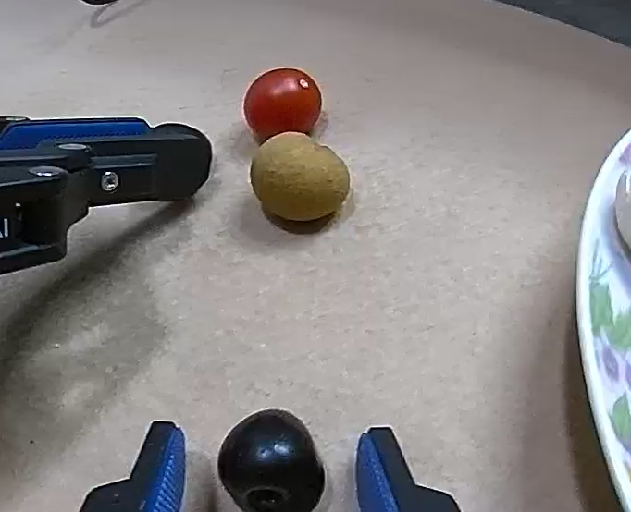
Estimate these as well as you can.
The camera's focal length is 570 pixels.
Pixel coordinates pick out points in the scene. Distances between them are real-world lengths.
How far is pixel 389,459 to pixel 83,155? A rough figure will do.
4 in
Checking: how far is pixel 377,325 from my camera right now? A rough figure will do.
6 in
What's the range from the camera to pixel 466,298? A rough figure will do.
6 in
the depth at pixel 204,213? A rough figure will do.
7 in
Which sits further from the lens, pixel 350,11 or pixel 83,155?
pixel 350,11
